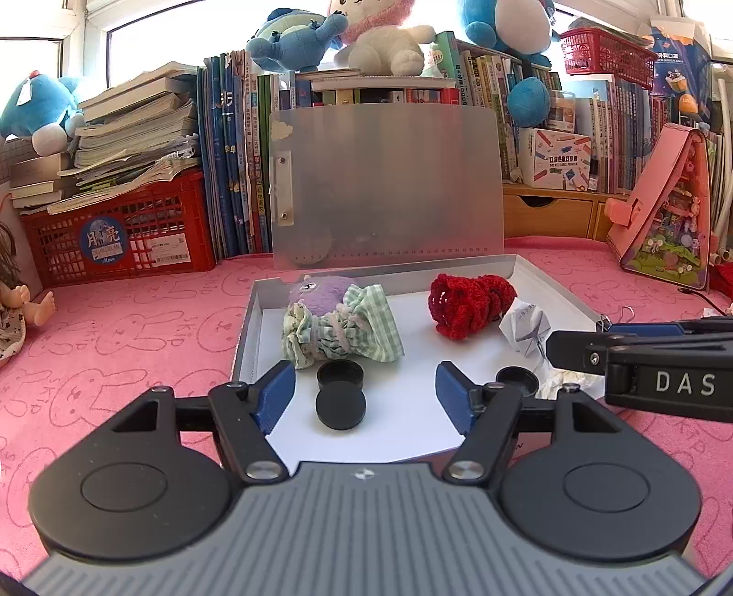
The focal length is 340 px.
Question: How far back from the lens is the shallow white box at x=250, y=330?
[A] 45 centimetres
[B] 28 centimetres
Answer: B

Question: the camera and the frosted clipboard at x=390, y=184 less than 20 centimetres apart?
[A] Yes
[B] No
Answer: B

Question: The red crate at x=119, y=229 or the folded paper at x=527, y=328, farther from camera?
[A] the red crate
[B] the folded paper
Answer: A

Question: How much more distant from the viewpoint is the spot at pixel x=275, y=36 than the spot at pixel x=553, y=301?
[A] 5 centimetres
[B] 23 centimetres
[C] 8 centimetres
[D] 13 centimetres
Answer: C

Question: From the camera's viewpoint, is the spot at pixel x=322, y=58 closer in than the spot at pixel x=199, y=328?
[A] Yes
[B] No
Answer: B

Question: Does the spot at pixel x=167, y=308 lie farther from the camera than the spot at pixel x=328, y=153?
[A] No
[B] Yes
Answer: A

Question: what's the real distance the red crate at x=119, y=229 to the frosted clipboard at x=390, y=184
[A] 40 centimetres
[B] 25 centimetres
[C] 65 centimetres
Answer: A

